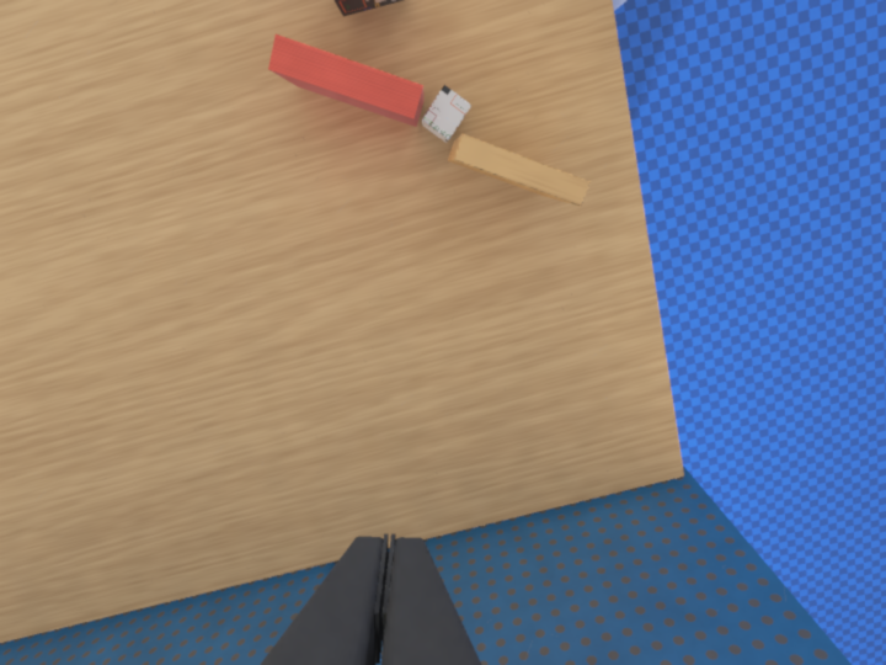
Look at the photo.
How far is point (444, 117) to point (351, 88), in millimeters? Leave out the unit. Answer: 81
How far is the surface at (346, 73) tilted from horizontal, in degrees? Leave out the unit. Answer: 0
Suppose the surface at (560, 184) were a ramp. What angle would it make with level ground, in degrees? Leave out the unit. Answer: 0
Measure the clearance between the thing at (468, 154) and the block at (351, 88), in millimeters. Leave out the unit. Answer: 39
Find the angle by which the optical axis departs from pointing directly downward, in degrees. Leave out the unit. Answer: 17
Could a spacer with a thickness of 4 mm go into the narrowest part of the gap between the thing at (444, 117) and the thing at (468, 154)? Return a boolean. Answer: True
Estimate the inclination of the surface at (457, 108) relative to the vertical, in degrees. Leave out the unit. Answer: 90
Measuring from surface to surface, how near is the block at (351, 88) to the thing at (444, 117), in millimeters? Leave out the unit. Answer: 5
